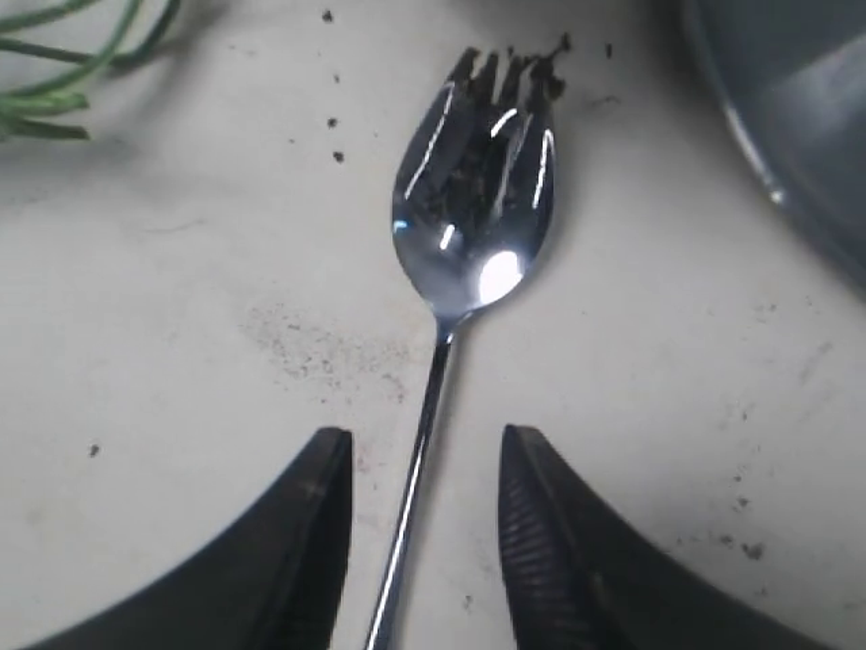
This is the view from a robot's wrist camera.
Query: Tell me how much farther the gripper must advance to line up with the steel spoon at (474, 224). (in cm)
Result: Still 5.1 cm.
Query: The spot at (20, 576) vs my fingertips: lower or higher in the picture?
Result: The spot at (20, 576) is lower in the picture.
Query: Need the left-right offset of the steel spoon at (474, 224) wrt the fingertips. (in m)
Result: About 0.011 m right, I think.
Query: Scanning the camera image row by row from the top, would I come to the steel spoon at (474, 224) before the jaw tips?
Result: Yes.
